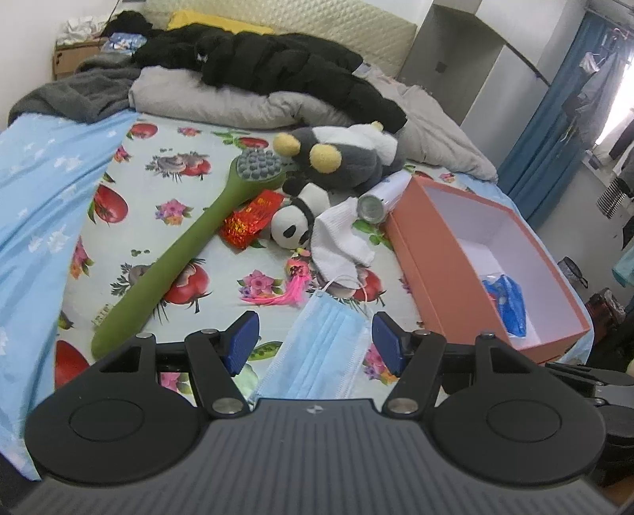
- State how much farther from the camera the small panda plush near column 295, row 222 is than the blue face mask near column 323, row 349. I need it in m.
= 0.066
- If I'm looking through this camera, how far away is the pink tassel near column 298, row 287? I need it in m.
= 0.375
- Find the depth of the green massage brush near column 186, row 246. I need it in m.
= 0.351
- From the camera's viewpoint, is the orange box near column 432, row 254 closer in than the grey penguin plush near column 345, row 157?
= Yes.
